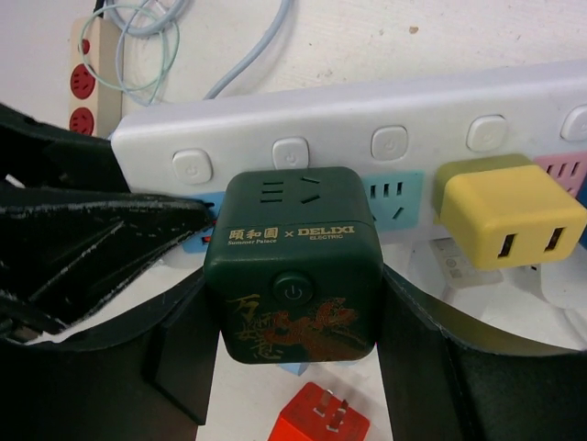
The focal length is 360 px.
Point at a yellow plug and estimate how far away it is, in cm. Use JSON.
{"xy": [509, 211], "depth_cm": 12.5}
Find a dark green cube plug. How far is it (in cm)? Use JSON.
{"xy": [293, 266], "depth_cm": 10.8}
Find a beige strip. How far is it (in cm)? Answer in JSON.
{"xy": [83, 73], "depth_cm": 36.8}
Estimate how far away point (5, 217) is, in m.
0.127
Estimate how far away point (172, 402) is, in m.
0.087
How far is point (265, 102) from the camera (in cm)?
14.6
